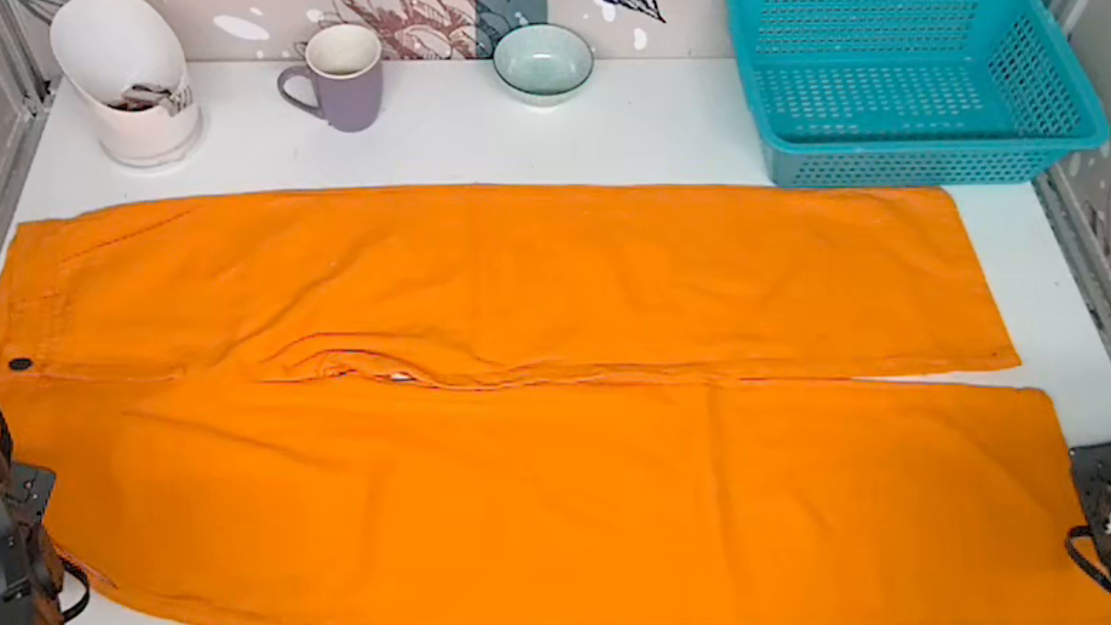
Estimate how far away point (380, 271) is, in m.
1.044
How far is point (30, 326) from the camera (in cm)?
102.5
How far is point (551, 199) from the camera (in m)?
1.129
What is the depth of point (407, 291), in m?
1.038
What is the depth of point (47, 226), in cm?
109.4
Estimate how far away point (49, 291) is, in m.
1.048
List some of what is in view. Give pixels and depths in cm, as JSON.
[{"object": "teal plastic basket", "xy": [890, 79], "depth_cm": 123.6}]
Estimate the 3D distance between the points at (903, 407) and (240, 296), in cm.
64.1
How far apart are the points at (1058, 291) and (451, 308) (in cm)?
61.3
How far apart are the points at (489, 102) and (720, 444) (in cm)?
47.0
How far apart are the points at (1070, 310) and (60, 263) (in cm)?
101.8
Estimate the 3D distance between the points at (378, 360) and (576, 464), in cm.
20.7
